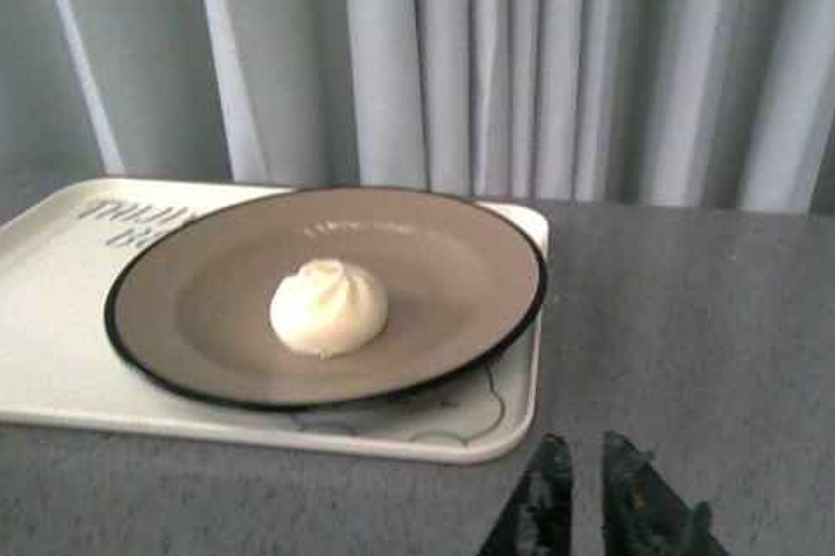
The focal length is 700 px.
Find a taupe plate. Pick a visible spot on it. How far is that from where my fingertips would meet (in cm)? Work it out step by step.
Where the fingertips would meet: pixel (568, 454), depth ≈ 10.0 cm
Taupe plate: pixel (461, 273), depth ≈ 41.8 cm
Forward = object depth - fingertip depth = 41.8 - 10.0 = 31.8 cm
Right of the fingertips ≈ -3.9 cm
Down from the fingertips ≈ -3.8 cm
Straight-line distance = sqrt(forward^2 + right^2 + down^2) = sqrt(31.8^2 + (-3.9)^2 + (-3.8)^2) = 32.3 cm
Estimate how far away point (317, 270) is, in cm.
35.1
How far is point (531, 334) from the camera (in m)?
0.41
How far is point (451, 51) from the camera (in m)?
0.53
